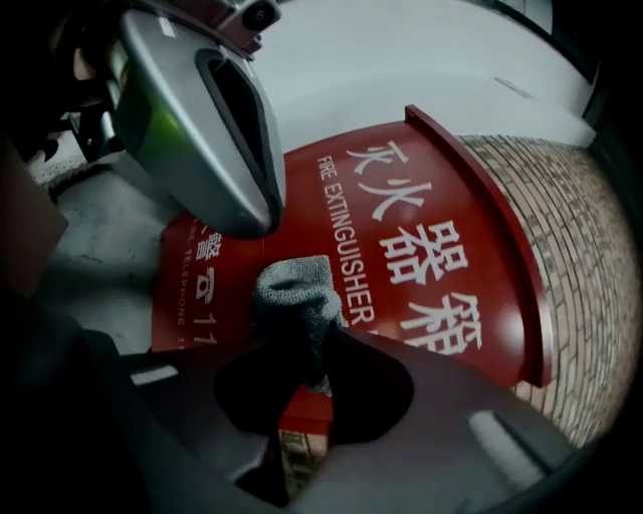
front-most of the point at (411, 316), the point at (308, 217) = The point at (411, 316).
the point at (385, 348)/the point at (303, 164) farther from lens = The point at (303, 164).
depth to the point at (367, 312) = 10.4 cm.
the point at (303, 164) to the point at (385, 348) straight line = 20.4 cm.
